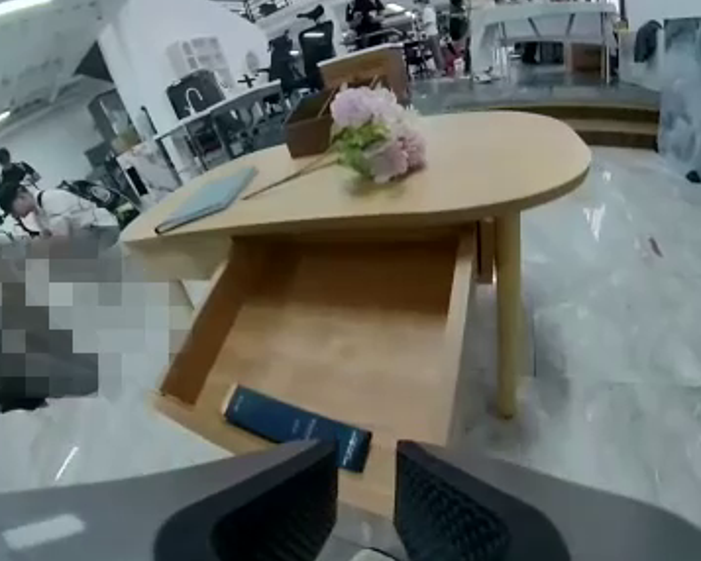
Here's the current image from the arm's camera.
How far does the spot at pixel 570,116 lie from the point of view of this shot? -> 155 cm
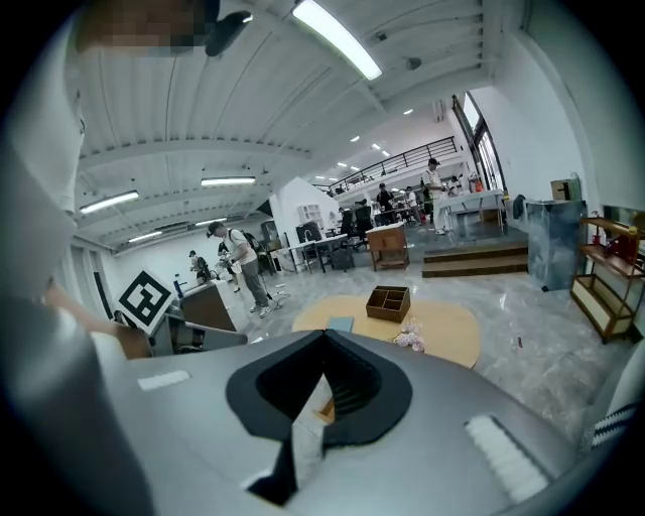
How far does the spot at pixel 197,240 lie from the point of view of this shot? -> 422 cm
